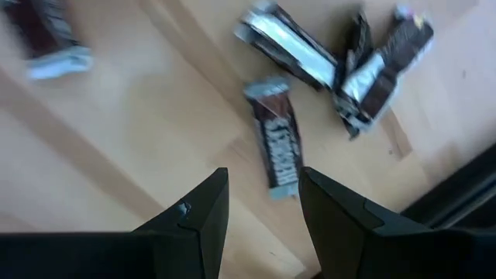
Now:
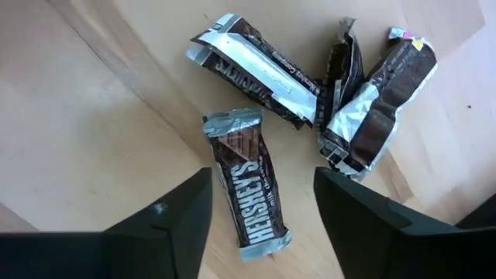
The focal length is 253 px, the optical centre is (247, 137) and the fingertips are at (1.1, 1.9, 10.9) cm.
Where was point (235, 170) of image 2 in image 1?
[268, 124]
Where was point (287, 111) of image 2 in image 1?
[310, 78]
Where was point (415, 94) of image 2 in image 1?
[413, 62]
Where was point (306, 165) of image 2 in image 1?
[324, 120]
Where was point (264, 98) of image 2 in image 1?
[292, 67]
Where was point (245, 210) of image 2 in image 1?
[275, 157]
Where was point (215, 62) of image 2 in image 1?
[257, 40]
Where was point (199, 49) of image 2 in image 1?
[246, 30]
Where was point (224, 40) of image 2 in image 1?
[264, 22]
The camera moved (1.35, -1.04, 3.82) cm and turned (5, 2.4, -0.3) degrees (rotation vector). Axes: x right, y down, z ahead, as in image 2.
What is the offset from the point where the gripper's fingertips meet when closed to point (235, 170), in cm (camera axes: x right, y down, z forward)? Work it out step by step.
Same point in image 1: (268, 124)
Lens distortion: small
Without the rotation = (268, 124) rotated by (-5, -2.4, 0.3) degrees = (257, 146)
Disparity in y = 146 − 170 = -24 px
Pixels from centre = 146 − 137 = 9 px
Depth = (focal length × move down − pixels from centre × move ahead) / disparity = (253 × (-1.04) − 9 × 3.82) / (-24) = (-263.12 − 34.38) / (-24) = -297.5 / (-24) = 12.4 cm
Right of the camera = (x − centre x) × depth / focal length = (235 − 247) × 12.4 / 253 = -0.6 cm
Down from the camera = (y − centre y) × depth / focal length = (170 − 137) × 12.4 / 253 = 1.6 cm
From the fingertips = (right, down, depth) − fingertips = (-0.6, 1.6, 12.4) − (1.1, 1.9, 10.9) = (-1.7, -0.3, 1.5) cm
Between the fingers? maybe
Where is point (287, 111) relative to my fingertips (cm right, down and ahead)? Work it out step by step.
Same point in image 1: (310, 78)
Lens distortion: small, but the point shifts too little to triangulate reliably
Estimated depth ≈ 12.3 cm
Right of the camera = (x − centre x) × depth / focal length = (287 − 247) × 12.3 / 253 = 1.9 cm
Down from the camera = (y − centre y) × depth / focal length = (111 − 137) × 12.3 / 253 = -1.3 cm
From the fingertips = (right, down, depth) − fingertips = (1.9, -1.3, 12.3) − (1.1, 1.9, 10.9) = (0.8, -3.2, 1.4) cm
Between the fingers? no
